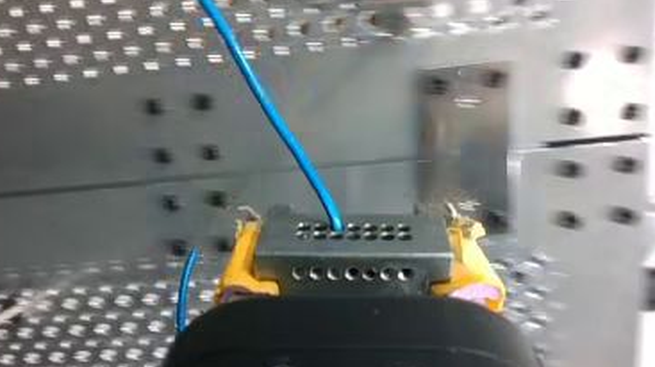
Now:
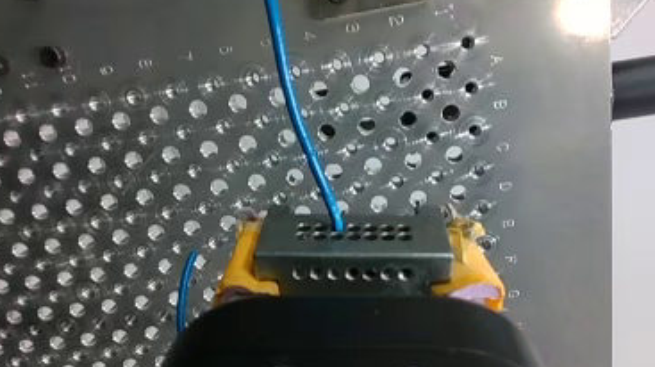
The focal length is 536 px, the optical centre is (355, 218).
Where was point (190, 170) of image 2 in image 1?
hidden
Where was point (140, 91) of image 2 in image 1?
hidden
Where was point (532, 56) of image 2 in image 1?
[589, 267]
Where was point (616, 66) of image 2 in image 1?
out of view
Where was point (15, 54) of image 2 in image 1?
[196, 240]
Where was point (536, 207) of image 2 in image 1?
out of view
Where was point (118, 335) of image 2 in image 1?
out of view
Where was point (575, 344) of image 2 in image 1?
out of view
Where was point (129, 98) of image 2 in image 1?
hidden
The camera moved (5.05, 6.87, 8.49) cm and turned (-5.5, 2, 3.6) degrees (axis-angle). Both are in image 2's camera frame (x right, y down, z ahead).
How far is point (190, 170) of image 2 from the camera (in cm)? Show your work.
In image 1: hidden, so can't triangulate
Depth ≈ 28.1 cm
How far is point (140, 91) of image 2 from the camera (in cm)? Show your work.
In image 1: hidden, so can't triangulate
Depth ≈ 26.6 cm
